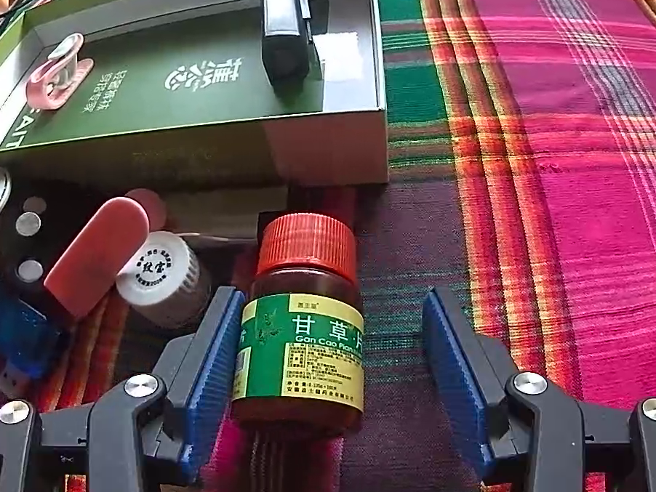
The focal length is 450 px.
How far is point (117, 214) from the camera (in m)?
0.124
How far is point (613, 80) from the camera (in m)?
0.174
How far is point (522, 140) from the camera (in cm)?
16.0
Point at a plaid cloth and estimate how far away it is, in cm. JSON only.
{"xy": [625, 205], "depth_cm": 13.6}
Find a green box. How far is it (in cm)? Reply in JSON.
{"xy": [177, 106], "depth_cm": 19.8}
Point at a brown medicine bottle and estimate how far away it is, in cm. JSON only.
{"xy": [298, 382], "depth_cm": 8.9}
